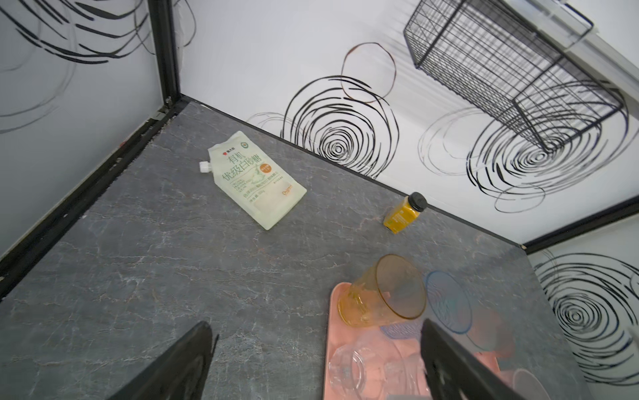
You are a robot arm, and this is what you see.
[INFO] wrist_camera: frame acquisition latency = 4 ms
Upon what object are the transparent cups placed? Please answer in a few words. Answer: On a pink tray.
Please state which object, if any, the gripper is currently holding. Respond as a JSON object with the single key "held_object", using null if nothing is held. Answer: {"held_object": null}
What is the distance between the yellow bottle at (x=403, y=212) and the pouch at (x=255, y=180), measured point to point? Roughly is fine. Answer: 33 centimeters
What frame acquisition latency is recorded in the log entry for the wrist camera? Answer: The recorded frame acquisition latency is 4 ms.
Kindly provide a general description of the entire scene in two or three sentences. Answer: The image shows a dark grey surface enclosed by white walls decorated with black circular line patterns. A pale pouch with a spout and a small yellow bottle with a black cap lie on the surface, while several transparent cups are grouped near the lower right. A dark wire basket is visible at the upper right, and two dark gripper fingers appear at the bottom edge.
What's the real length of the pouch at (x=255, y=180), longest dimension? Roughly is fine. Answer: 21 centimeters
